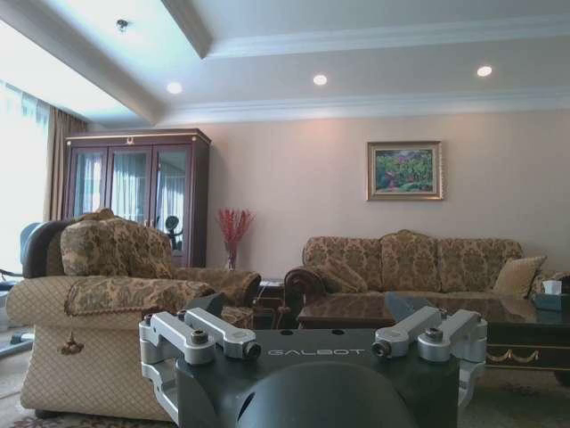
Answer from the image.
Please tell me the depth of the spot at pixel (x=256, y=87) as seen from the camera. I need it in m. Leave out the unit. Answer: 3.64
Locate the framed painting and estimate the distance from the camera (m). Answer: (x=404, y=170), 3.70 m
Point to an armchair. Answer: (x=107, y=303)
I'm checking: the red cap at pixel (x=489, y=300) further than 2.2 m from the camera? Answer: Not in this picture.
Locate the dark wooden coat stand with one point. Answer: Can't see any dark wooden coat stand.
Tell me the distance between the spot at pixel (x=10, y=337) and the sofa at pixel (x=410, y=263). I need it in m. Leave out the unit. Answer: 3.60
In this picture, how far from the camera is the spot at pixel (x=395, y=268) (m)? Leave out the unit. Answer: 3.32
